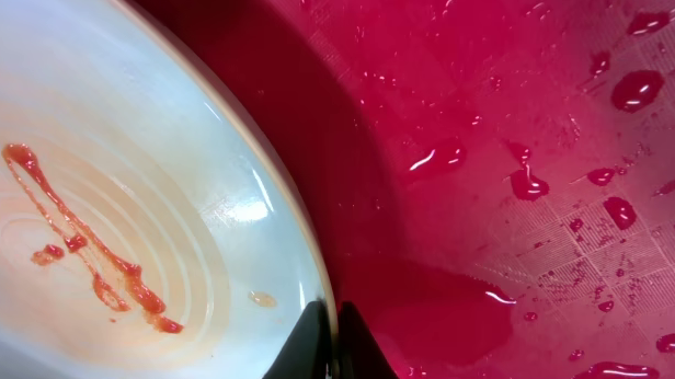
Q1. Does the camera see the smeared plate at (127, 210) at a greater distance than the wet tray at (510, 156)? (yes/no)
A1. Yes

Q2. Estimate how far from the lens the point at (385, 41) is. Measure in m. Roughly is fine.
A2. 0.06 m

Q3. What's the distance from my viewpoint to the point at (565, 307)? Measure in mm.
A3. 89 mm

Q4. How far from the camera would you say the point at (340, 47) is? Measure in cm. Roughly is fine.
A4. 7 cm

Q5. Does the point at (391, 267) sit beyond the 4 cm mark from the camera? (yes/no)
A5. Yes

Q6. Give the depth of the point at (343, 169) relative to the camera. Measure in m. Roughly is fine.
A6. 0.08 m

